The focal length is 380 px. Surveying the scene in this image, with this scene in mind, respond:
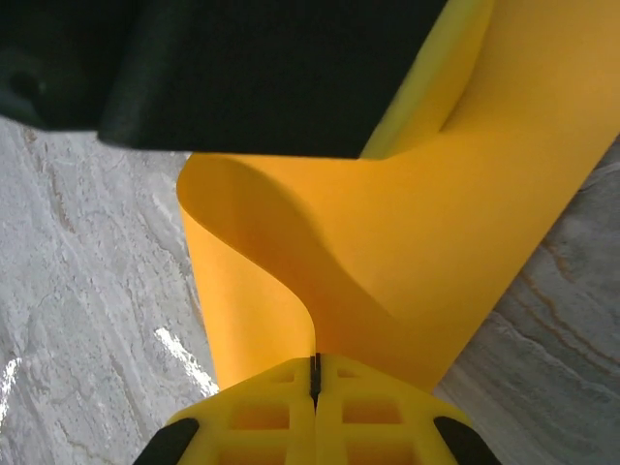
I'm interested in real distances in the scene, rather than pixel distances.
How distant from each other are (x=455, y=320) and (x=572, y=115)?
0.162ft

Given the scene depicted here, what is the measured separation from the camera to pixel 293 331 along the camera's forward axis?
0.099 m

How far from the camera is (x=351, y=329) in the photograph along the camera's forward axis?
0.330 feet

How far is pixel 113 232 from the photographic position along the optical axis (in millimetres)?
156

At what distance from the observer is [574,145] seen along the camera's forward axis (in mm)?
75

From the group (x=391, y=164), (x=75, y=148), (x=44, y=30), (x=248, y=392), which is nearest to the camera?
(x=44, y=30)

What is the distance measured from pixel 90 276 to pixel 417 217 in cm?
14.6

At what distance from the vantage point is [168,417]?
14.5 centimetres

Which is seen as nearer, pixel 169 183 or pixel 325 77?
pixel 325 77

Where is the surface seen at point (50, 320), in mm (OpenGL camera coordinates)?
(-129, -43, -185)

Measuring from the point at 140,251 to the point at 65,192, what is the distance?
0.059 metres

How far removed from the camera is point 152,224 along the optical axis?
14.4 centimetres

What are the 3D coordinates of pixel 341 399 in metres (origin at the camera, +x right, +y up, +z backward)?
(0.006, -0.031, -0.069)

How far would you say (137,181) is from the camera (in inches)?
5.80

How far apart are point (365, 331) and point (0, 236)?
0.217 m

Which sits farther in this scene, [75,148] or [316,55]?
[75,148]

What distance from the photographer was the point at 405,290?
3.67 inches
